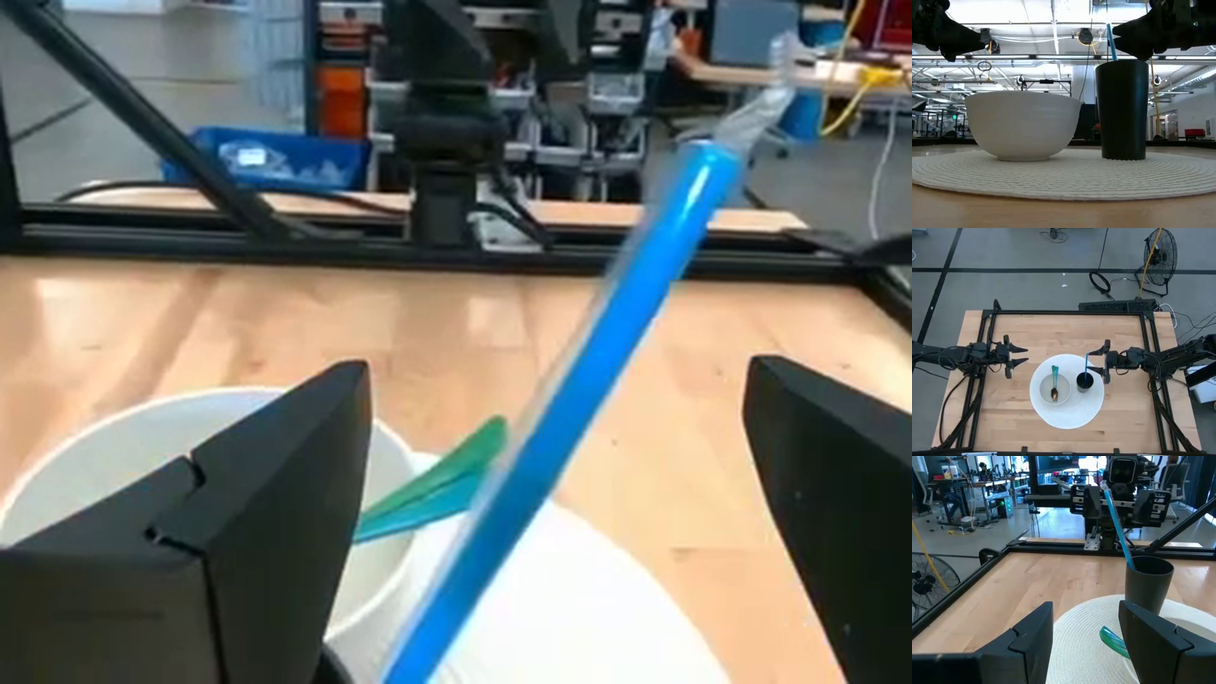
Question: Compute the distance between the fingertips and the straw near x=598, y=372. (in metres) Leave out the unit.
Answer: 0.012

